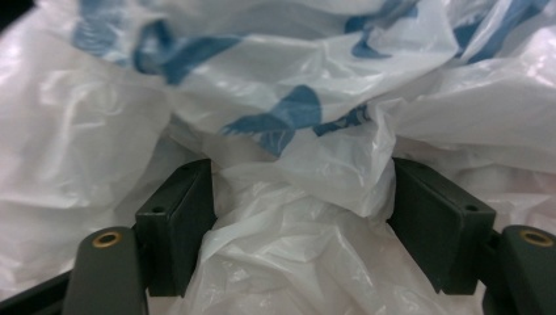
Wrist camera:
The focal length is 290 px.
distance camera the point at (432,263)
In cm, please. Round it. 8 cm
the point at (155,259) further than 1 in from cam yes
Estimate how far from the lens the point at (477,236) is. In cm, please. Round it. 7 cm
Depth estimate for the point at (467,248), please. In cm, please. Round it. 7 cm
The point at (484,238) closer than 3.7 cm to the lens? no
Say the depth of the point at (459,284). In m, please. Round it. 0.07 m
